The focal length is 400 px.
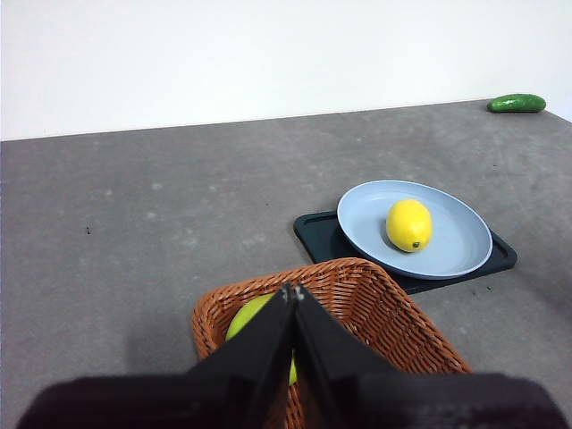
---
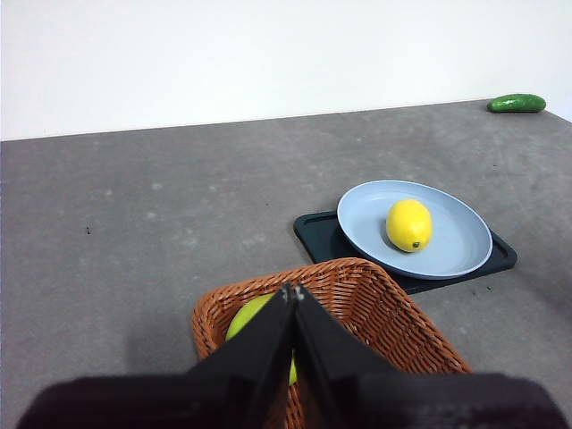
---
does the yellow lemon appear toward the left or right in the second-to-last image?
Right.
